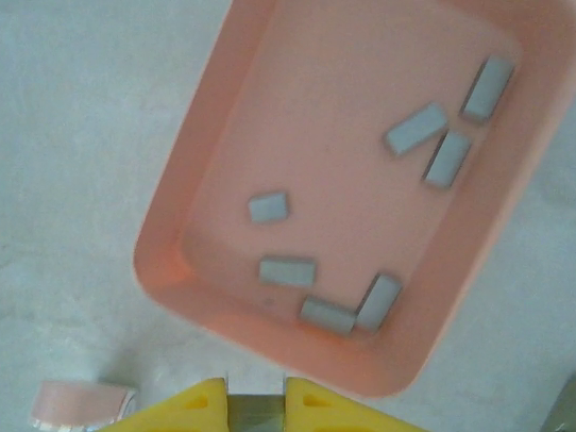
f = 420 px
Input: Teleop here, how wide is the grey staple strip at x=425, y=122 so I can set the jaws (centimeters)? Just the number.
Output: 1.3
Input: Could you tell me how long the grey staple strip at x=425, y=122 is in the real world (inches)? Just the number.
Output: 1.1
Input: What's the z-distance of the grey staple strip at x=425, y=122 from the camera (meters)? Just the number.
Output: 0.191
